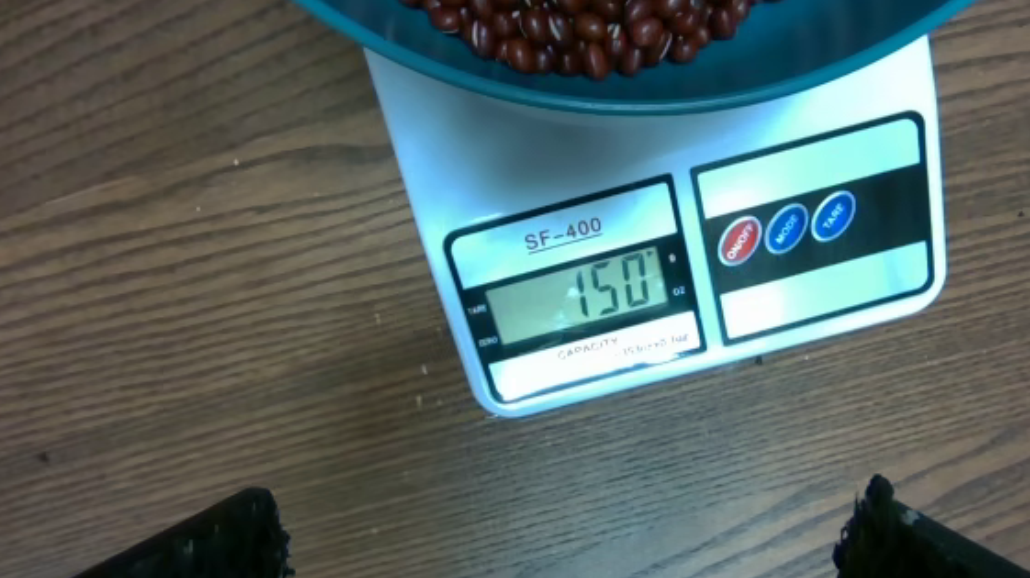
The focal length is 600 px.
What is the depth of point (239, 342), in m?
0.196
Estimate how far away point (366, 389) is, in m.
0.200
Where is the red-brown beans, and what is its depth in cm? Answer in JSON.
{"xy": [575, 10], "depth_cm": 12.9}
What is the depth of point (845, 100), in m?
0.168
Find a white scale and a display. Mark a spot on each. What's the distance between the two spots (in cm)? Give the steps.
White scale: at (814, 301), depth ~ 18.5 cm
Display: at (575, 300), depth ~ 18.0 cm
Gap across the image ~ 7.4 cm
Depth gap = 18.5 - 18.0 = 0.5 cm
Distance = sqrt(gap across the image**2 + depth gap**2) = sqrt(7.4**2 + 0.5**2) = 7.4 cm
